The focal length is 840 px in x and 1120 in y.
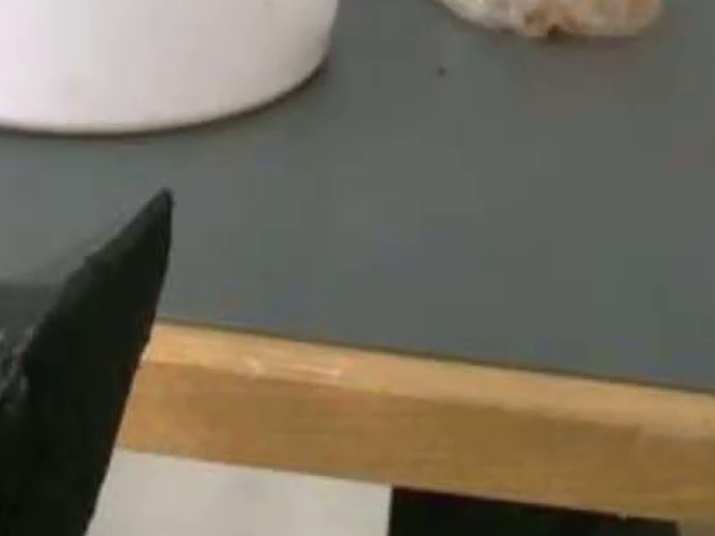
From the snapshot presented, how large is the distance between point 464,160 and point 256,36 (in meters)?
0.077

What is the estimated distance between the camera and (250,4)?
0.860ft

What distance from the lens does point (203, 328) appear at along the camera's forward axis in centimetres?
20.7

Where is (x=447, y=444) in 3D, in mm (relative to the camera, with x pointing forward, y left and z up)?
(204, -23, -32)

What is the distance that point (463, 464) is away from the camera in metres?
0.206

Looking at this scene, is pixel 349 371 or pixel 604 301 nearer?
pixel 349 371

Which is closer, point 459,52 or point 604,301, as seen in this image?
point 604,301

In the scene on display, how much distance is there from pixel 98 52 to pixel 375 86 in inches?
4.60

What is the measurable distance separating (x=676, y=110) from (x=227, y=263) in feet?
0.700

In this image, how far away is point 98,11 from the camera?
0.239 metres

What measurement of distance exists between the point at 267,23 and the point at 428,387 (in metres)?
0.118

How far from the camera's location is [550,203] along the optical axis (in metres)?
0.272

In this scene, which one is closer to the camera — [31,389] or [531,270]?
[31,389]

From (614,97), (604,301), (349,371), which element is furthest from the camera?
(614,97)

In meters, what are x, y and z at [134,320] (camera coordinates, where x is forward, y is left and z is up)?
(0.117, 0.030, -0.005)

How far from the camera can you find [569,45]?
1.299 feet

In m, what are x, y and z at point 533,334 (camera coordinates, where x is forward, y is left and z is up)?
(0.218, -0.047, -0.013)

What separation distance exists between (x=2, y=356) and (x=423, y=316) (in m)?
0.140

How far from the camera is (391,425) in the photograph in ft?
0.664

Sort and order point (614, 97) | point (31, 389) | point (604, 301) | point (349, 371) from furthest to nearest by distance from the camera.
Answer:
point (614, 97) → point (604, 301) → point (349, 371) → point (31, 389)

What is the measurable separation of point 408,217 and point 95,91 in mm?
97

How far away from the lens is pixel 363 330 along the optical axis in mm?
212

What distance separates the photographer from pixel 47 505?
95 mm
